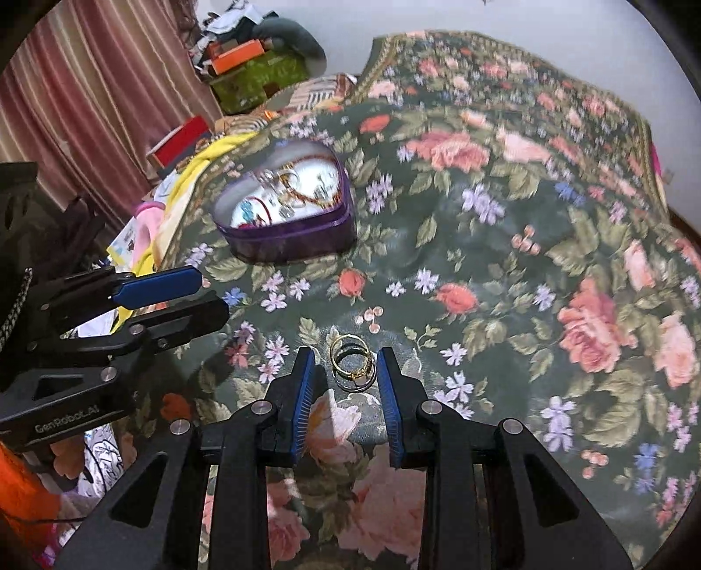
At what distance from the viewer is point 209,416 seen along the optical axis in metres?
0.126

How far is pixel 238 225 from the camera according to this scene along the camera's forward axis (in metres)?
0.173

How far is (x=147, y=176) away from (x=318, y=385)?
1.768 m

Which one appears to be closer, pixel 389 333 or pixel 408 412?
pixel 408 412

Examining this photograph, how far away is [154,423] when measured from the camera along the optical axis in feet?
0.424

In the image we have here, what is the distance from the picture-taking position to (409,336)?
0.447 ft

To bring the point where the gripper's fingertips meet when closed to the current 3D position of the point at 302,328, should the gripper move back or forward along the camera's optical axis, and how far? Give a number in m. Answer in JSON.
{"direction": "forward", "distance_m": 0.020}

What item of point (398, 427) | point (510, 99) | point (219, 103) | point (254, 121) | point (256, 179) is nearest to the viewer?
point (398, 427)

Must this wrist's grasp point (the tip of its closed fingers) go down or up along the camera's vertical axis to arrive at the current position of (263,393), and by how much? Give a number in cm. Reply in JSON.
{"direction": "down", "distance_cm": 1.9}

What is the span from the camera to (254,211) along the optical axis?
177 millimetres

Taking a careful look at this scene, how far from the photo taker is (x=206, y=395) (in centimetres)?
13.2

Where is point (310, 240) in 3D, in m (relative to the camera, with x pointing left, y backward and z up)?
(0.019, -0.161, 0.030)

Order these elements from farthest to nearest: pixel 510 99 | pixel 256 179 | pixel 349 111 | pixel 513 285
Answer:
pixel 510 99, pixel 349 111, pixel 256 179, pixel 513 285

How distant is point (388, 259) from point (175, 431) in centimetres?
14.3

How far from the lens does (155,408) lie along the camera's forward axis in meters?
0.134

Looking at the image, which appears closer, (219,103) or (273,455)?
(273,455)

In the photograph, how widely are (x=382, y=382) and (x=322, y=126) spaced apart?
10.30 inches

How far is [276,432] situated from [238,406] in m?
0.072

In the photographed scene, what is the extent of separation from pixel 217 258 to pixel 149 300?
70 mm

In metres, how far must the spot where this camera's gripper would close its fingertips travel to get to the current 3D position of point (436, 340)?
0.049

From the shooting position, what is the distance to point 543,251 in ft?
0.424

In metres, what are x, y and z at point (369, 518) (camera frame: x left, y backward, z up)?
(-0.013, -0.092, -0.106)

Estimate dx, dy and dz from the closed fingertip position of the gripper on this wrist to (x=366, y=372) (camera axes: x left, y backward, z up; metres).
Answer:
(-0.011, -0.002, -0.004)

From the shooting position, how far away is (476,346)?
12.8 cm

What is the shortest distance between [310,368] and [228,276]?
11.1 centimetres

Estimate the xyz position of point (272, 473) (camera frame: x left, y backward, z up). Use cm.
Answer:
(3.4, -11.0, -9.2)

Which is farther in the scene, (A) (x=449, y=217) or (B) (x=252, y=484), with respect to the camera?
(A) (x=449, y=217)
